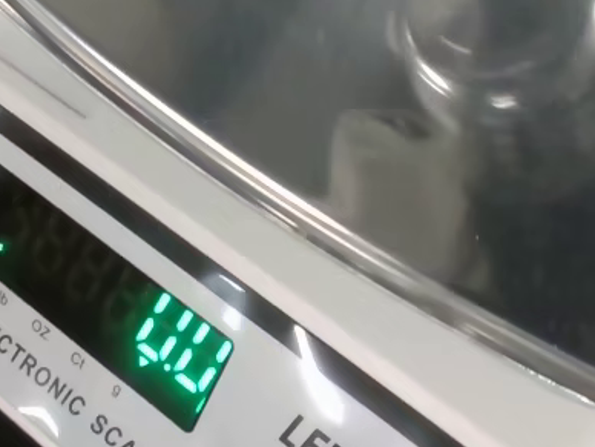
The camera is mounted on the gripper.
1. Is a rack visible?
No.
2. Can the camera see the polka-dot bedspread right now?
No.
3. What's the depth to the pan near (201,45)?
19.4 cm.
4. Could you check if point (85,427) is closer to the camera than 10 cm?
No.
5. Does this frame include the lit green display?
Yes.
